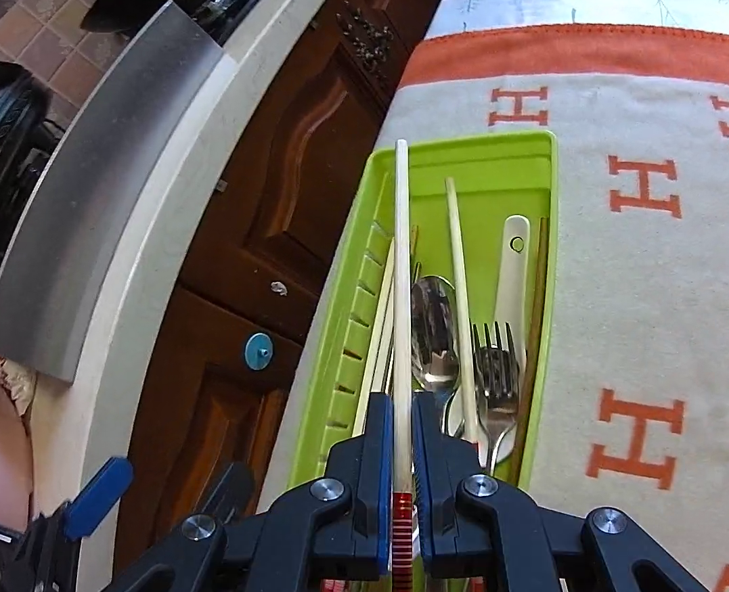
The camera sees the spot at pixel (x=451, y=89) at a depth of three hundred thirteen millimetres.
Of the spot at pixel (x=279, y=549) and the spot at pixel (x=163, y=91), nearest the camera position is the spot at pixel (x=279, y=549).
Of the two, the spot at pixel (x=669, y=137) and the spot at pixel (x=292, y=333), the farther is the spot at pixel (x=292, y=333).
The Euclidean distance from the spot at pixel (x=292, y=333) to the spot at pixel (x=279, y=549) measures three hundred eighty-two millimetres.
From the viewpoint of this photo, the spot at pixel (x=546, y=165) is two hundred eighteen millimetres away.
